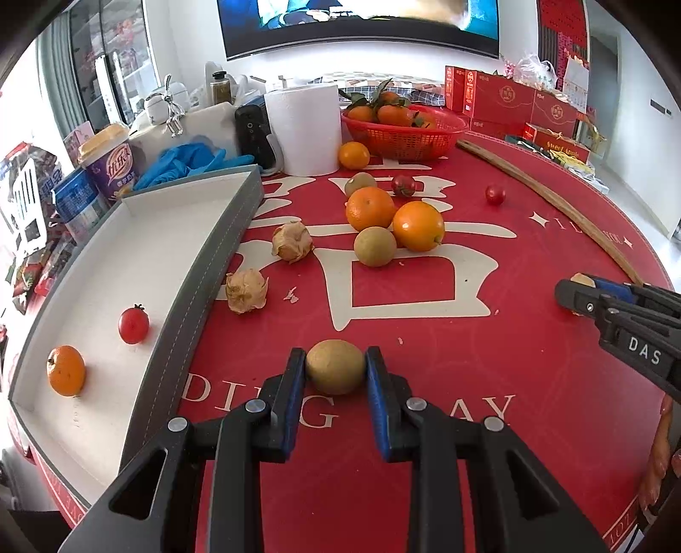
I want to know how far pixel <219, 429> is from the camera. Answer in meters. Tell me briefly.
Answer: From the lens, pixel <219, 429> is about 0.071 meters away.
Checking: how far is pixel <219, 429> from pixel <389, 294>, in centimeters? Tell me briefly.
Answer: A straight line from pixel <219, 429> to pixel <389, 294> would be 11.8 centimeters long.
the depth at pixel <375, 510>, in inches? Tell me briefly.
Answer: Relative to the camera, pixel <375, 510> sits at a depth of 3.2 inches.
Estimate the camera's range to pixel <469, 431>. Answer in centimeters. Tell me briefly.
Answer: Looking through the camera, pixel <469, 431> is about 6.7 centimeters away.
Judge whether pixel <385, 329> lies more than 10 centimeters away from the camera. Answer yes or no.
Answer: yes
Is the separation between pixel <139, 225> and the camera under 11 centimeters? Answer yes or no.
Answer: no
